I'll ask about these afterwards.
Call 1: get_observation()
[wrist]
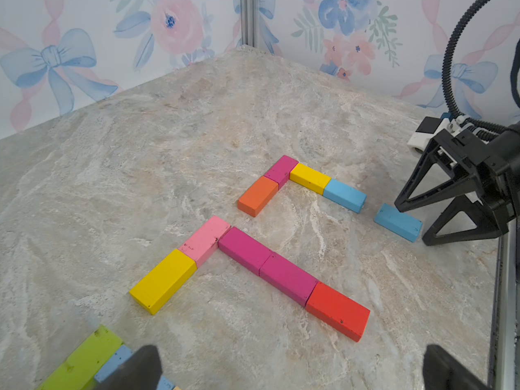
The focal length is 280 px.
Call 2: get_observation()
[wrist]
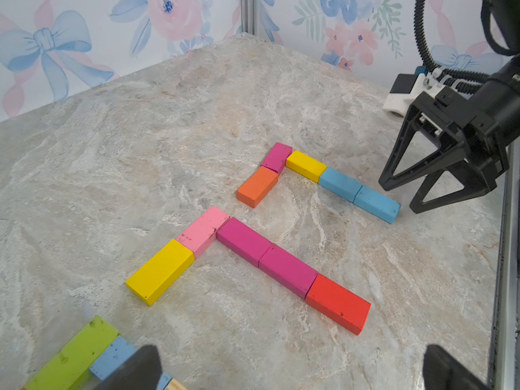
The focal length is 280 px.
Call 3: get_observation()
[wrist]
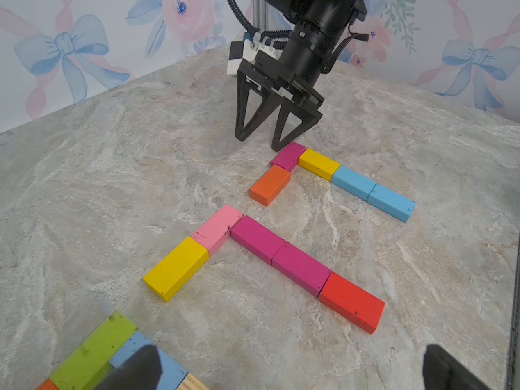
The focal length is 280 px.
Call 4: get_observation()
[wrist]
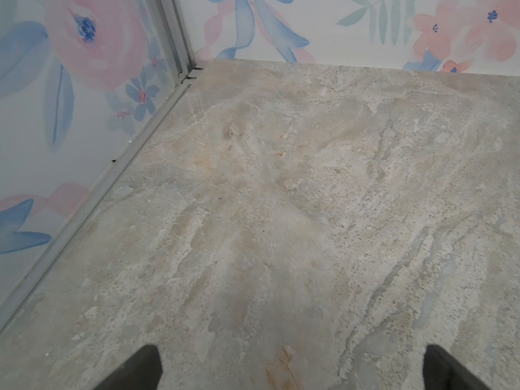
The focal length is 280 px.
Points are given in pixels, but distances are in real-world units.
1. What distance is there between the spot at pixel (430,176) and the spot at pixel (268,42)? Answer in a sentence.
That's roughly 31.4 cm.
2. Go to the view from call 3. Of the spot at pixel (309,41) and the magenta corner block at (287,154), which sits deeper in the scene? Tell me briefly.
the magenta corner block at (287,154)
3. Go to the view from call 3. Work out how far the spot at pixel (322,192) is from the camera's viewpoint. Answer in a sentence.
The spot at pixel (322,192) sits about 38.2 cm away.
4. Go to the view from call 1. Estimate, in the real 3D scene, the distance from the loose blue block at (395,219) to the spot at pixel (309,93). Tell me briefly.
Just about 36.7 cm.
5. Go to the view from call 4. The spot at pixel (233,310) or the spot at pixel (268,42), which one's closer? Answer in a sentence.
Pretty sure it's the spot at pixel (233,310).
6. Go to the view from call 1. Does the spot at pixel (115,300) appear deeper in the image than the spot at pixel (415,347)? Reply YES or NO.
YES.
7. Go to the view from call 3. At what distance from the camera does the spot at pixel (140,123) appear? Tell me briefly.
Around 49.3 cm.
